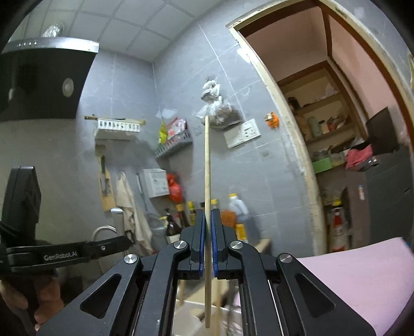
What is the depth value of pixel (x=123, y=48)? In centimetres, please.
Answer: 90.6 centimetres
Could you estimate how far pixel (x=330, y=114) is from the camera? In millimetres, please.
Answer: 1353 millimetres
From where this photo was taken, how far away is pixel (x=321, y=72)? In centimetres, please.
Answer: 126.7 centimetres
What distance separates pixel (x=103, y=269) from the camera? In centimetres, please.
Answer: 44.2 centimetres
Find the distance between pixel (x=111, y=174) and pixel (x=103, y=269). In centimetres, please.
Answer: 47.4 centimetres
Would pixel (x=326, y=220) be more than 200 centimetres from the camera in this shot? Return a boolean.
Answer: false
